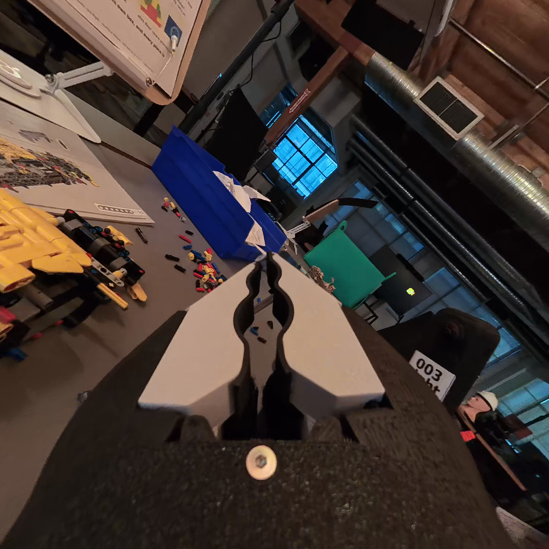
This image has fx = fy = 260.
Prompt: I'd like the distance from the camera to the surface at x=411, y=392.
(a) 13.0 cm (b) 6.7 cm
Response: (b)

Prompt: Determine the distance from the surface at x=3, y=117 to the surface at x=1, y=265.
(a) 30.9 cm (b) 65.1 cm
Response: (a)

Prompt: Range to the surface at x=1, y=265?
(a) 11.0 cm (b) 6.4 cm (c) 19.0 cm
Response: (a)

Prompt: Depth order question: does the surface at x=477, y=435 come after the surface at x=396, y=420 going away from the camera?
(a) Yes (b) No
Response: (a)

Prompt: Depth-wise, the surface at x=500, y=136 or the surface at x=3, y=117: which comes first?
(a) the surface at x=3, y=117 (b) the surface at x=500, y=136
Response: (a)

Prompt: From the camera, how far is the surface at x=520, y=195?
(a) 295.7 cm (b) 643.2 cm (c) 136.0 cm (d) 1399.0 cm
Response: (a)

